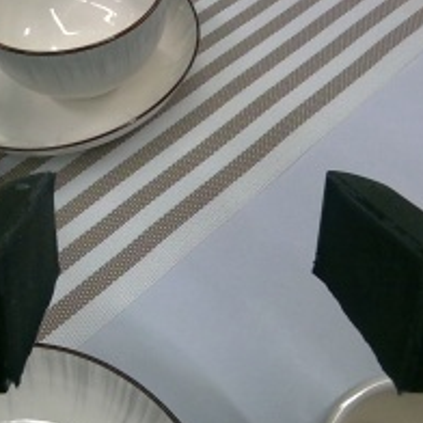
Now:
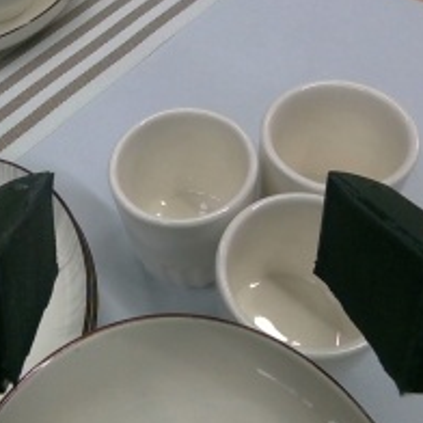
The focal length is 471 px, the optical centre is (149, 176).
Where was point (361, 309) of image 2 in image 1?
on the gripper
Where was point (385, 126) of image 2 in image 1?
out of view
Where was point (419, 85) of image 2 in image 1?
out of view
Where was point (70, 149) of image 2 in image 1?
[188, 311]
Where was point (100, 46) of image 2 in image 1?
[220, 147]
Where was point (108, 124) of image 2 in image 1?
[239, 275]
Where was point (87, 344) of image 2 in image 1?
out of view
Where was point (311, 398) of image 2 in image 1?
out of view
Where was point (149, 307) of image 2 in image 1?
out of view
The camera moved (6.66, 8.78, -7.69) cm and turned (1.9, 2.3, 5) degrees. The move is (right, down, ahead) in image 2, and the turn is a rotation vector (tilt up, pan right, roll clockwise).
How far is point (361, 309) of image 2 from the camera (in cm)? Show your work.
Same point in image 1: it moves with the camera, so can't triangulate
Depth ≈ 8.5 cm
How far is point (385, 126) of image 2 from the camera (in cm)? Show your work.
Same point in image 1: out of view, so can't triangulate
Depth ≈ 20.7 cm
